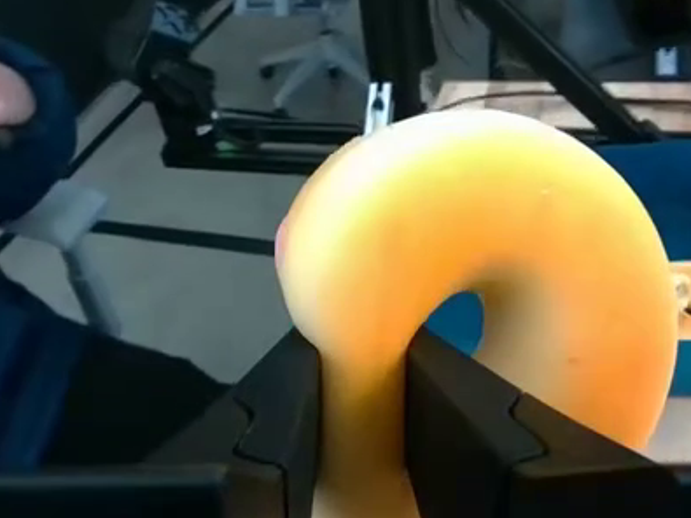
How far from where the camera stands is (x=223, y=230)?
1902 mm

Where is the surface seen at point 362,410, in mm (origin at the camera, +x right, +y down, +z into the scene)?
(3, 24, 90)

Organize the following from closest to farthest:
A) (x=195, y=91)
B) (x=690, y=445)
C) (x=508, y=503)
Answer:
1. (x=508, y=503)
2. (x=690, y=445)
3. (x=195, y=91)

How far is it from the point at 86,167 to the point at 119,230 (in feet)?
1.790

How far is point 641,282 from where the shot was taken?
100 millimetres

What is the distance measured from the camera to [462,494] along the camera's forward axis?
7.3 cm

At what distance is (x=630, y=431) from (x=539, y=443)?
4.8 centimetres

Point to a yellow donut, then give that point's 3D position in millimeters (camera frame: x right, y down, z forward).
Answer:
[492,322], at (27, 12, 106)

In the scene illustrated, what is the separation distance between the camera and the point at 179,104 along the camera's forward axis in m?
0.588

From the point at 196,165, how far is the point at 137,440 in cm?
32.4

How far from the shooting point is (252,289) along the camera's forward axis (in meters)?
1.678

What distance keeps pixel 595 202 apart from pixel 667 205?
0.436 m

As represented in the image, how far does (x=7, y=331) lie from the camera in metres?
0.656

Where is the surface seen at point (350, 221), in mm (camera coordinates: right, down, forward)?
(1, -6, 88)

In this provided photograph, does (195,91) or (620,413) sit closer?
(620,413)

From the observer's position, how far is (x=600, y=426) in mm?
100

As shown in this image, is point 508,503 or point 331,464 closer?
point 508,503

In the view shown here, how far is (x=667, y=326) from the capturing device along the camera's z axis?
4.05 inches
